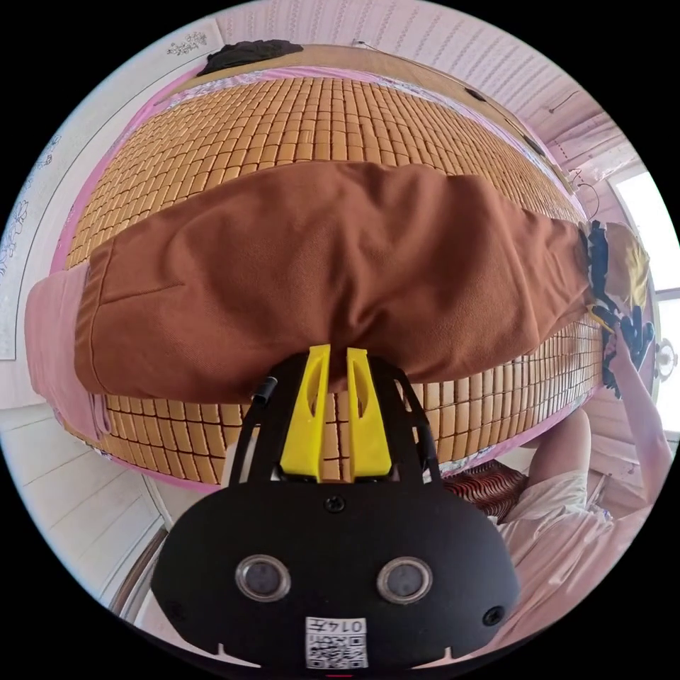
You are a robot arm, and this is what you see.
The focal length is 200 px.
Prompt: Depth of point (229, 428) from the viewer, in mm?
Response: 196 mm.

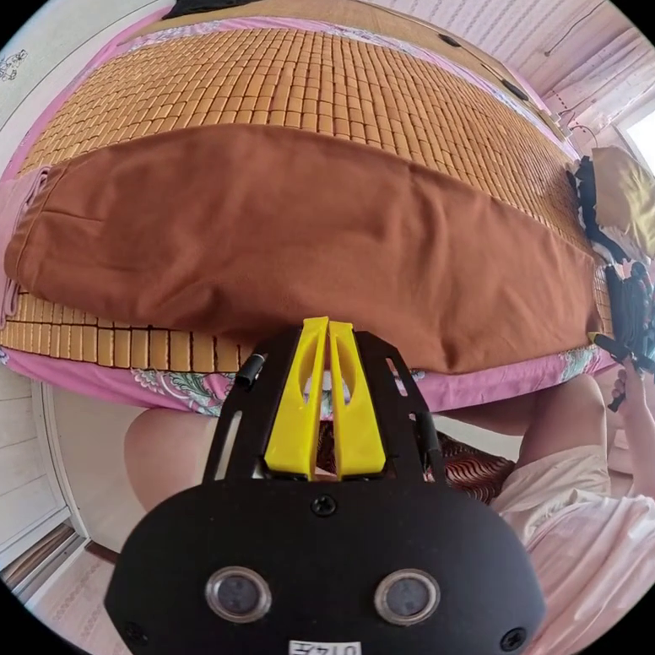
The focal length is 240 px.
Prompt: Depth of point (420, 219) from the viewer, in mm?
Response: 285 mm.

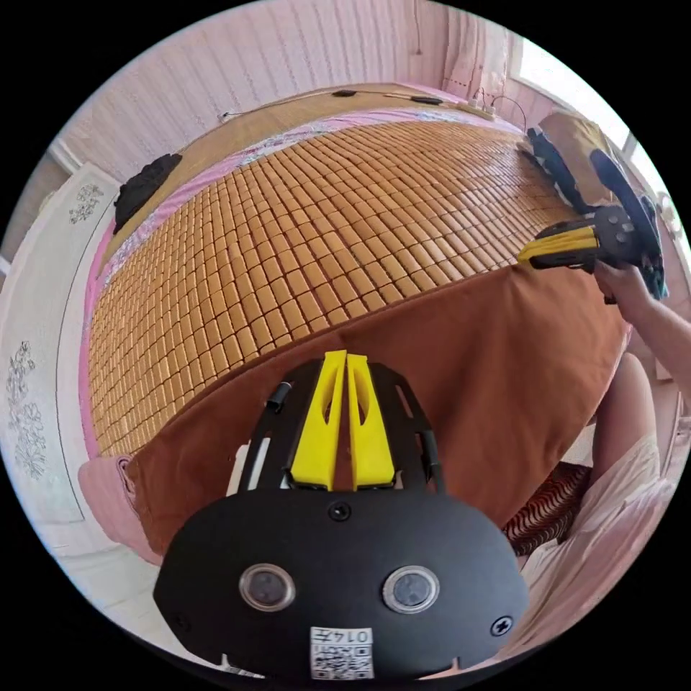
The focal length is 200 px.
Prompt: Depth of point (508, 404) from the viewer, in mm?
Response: 213 mm.

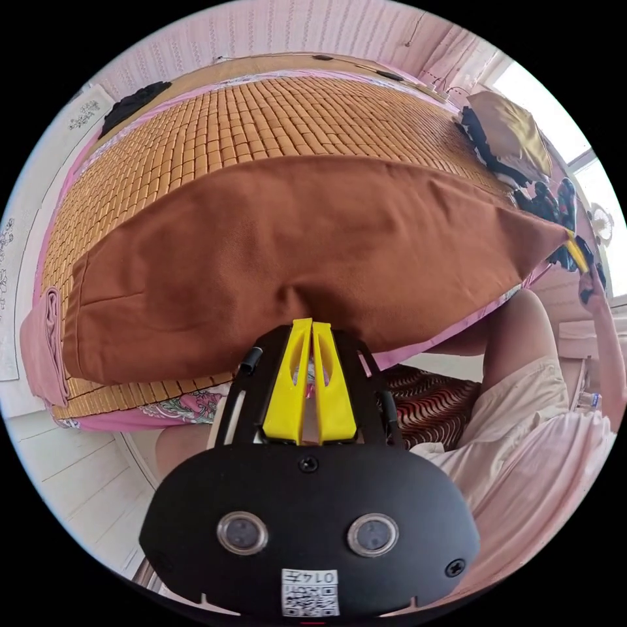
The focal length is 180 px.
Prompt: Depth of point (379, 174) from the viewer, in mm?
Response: 250 mm.

